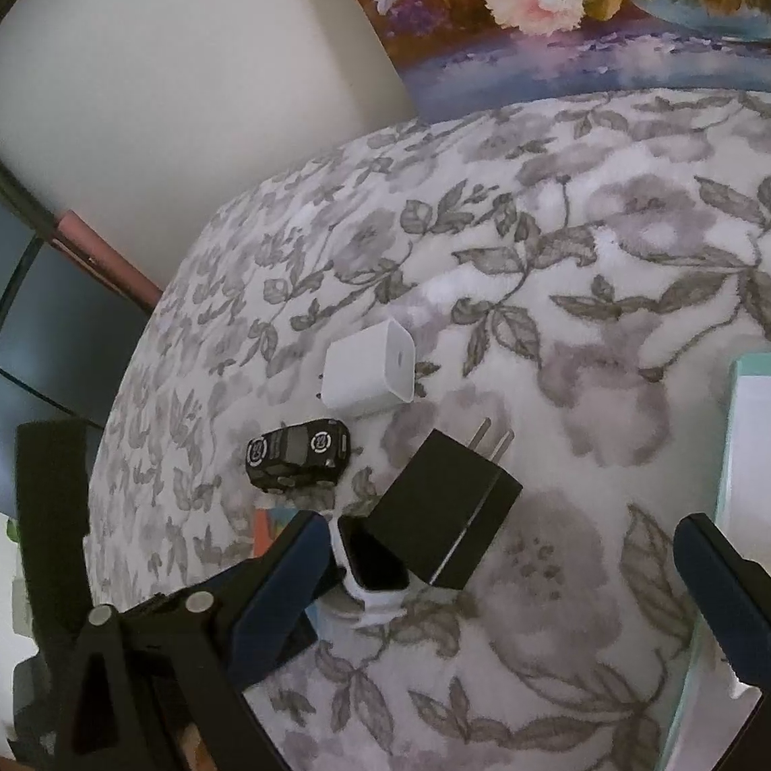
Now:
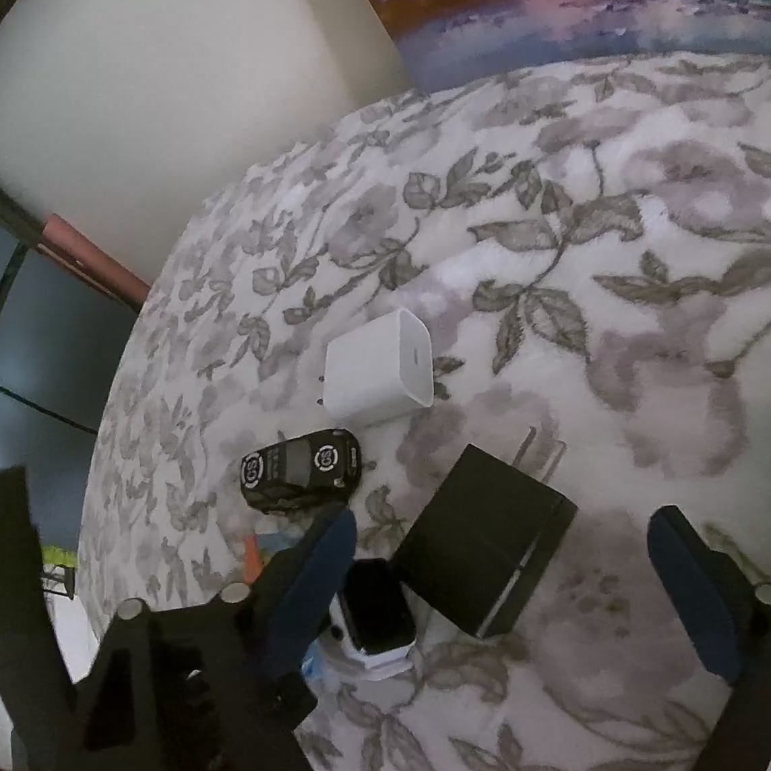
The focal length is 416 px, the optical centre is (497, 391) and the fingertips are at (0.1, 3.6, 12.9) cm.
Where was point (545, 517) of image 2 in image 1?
[488, 487]
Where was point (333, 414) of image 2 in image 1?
[329, 406]
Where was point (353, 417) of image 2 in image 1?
[346, 410]
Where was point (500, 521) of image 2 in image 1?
[455, 495]
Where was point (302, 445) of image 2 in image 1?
[301, 430]
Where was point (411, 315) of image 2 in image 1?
[398, 325]
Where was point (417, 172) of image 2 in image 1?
[414, 200]
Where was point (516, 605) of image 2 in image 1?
[468, 567]
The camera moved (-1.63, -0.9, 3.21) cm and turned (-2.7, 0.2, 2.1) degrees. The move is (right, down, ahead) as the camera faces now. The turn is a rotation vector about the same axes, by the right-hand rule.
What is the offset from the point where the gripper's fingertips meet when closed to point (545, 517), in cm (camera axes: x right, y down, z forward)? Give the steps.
In image 1: (488, 487)
Lens distortion: small
With the camera's turn undone = (488, 487) rotated by (2.7, -0.2, -2.1) degrees = (490, 467)
Disparity in x = 490 - 545 = -55 px
Pixels from centre = 490 - 497 = -7 px
Depth = (focal length × move right - pixels from centre × move ahead) / disparity = (416 × (-1.63) - (-7) × 3.21) / (-55) = (-678.08 - (-22.47)) / (-55) = -655.61 / (-55) = 11.9 cm
Right of the camera = (x - centre x) × depth / focal length = (545 - 497) × 11.9 / 416 = 1.4 cm
Down from the camera = (y - centre y) × depth / focal length = (517 - 391) × 11.9 / 416 = 3.6 cm
Offset = (right, down, depth) - fingertips = (1.4, 3.6, 11.9) - (0.1, 3.6, 12.9) = (1.3, 0.0, -1.0) cm
Is that point where the fingertips would close? yes
